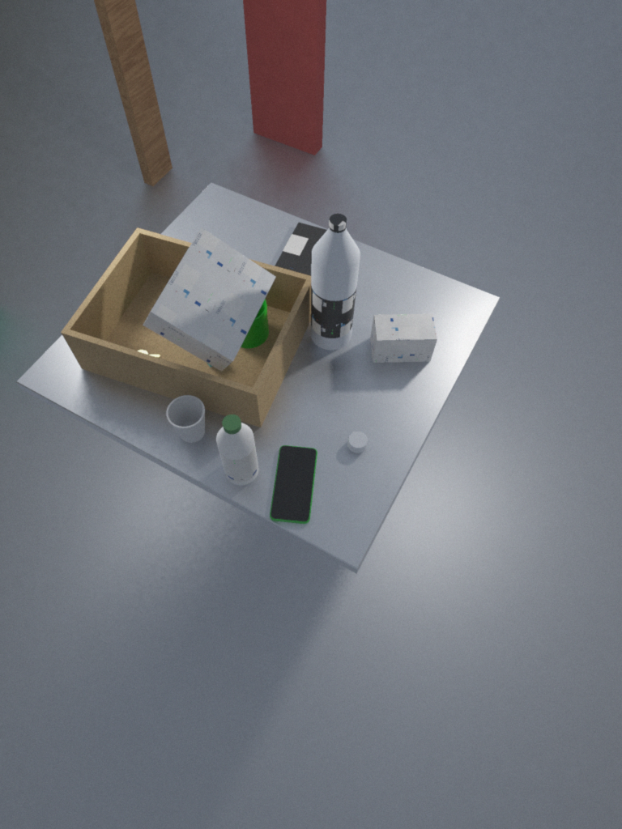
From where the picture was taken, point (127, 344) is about 1248 mm away.
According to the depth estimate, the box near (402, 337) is 1173 mm from the camera.
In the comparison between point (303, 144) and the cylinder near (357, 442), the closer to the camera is the cylinder near (357, 442).
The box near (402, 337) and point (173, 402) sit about 462 mm from each other.
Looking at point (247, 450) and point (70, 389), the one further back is point (70, 389).
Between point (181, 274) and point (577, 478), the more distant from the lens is point (577, 478).
